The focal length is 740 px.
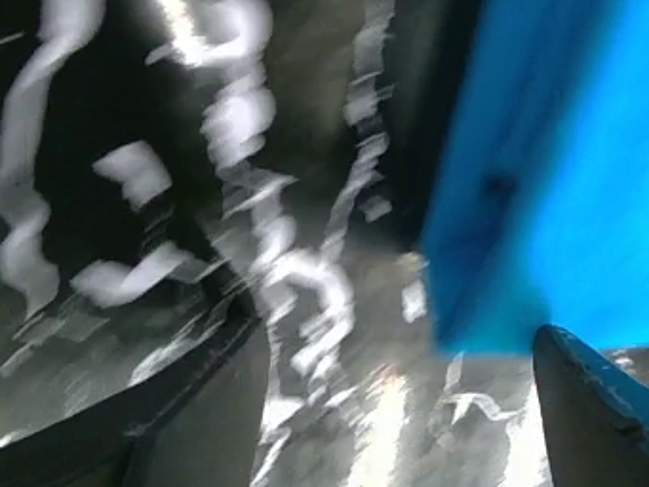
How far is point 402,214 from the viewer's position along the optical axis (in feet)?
0.512

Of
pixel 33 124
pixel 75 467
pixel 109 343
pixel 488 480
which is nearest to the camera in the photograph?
pixel 75 467

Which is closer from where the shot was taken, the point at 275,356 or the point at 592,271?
the point at 592,271

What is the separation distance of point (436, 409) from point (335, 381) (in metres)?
0.034

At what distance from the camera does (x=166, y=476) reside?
0.094 meters

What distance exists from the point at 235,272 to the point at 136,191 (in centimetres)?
2.6

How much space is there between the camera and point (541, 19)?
0.421 ft

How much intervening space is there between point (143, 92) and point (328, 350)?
0.233 feet

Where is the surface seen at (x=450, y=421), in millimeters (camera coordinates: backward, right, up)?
(-195, 34, -47)

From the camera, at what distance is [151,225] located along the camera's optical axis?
137mm

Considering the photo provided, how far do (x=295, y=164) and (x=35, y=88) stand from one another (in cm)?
4.6

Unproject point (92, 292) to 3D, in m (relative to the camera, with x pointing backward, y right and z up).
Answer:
(-0.140, -0.042, -0.009)

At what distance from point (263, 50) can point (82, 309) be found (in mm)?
57

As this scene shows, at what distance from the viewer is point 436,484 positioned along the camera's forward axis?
0.206 metres

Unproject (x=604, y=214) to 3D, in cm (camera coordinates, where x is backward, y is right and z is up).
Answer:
(-13.3, 5.2, 0.5)

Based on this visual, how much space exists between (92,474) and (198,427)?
32mm

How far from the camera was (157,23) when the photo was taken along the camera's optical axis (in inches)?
4.75

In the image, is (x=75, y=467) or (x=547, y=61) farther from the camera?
(x=547, y=61)

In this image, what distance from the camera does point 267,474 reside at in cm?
17.9

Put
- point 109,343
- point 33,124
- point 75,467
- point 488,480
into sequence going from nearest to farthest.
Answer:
point 75,467 → point 33,124 → point 109,343 → point 488,480

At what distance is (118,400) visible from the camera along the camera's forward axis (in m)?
0.103

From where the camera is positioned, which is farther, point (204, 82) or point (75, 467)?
point (204, 82)

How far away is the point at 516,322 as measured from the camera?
0.473ft
